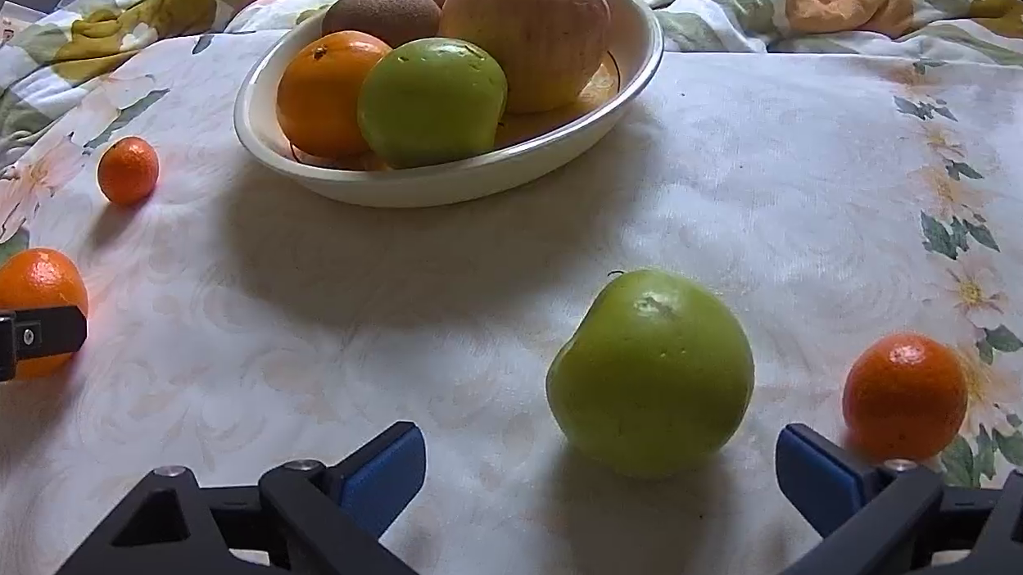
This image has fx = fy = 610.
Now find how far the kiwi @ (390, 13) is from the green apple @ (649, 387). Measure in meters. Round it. My estimate is 0.24m.
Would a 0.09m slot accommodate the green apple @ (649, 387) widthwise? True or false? true
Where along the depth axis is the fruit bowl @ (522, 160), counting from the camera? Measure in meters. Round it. Around 0.21m.
